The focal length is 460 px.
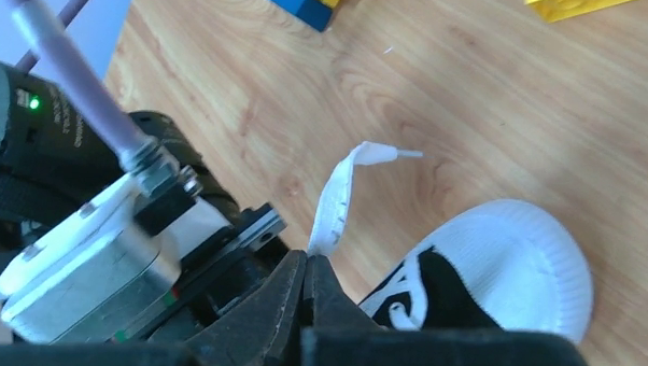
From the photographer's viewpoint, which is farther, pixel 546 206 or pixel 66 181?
pixel 546 206

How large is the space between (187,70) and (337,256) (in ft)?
0.965

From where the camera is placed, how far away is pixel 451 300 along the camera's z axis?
245 mm

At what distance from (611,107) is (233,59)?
0.337 metres

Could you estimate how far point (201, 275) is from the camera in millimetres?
174

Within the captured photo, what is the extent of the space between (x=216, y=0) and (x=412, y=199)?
317mm

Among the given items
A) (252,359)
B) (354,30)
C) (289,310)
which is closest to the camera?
(252,359)

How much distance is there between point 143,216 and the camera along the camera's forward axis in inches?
4.96

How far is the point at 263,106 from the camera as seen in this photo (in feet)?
1.396

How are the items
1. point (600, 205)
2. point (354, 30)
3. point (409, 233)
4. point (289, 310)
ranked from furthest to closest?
point (354, 30)
point (409, 233)
point (600, 205)
point (289, 310)

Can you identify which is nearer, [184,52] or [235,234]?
[235,234]

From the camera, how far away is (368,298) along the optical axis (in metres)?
0.270

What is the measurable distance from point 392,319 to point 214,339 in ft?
0.622

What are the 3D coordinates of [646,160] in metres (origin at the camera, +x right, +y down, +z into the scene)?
(0.159, -0.011, 0.225)

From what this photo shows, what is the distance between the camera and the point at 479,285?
236 millimetres

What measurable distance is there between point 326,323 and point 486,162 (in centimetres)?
22.1

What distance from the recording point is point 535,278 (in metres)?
0.217

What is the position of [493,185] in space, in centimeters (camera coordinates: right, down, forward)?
(10.2, 0.2, 27.6)

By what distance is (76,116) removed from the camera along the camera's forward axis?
19.5cm

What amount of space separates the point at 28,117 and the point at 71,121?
0.017m

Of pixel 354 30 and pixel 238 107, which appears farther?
pixel 238 107

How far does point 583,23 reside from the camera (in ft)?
0.821

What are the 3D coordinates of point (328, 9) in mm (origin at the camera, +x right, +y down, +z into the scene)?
(4, -136, 369)
